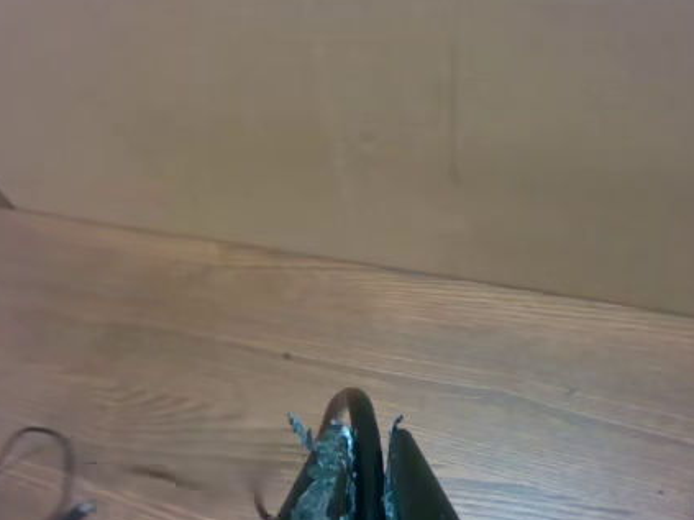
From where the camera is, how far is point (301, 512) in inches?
2.54

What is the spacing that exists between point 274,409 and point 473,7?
0.500 metres

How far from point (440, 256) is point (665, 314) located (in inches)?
11.62

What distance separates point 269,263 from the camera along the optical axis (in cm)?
82.6

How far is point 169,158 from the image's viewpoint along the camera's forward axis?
0.756 m

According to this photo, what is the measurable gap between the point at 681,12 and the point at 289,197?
0.491m

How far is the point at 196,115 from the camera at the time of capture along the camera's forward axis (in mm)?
674

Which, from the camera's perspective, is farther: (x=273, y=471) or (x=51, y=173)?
(x=51, y=173)

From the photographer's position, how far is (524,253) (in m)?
0.663

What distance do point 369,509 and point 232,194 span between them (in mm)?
725

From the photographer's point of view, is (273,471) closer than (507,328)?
Yes

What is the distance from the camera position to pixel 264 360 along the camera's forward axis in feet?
2.356

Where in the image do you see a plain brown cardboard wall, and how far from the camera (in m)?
[517, 114], 0.518 m

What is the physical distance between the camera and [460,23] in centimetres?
46.9

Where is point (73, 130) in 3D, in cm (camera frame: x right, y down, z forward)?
(-38.9, -18.5, 78.0)

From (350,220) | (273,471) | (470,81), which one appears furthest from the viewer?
(350,220)

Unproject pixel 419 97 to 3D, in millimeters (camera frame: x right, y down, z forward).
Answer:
(75, -167, 542)

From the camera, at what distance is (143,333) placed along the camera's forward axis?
784 mm
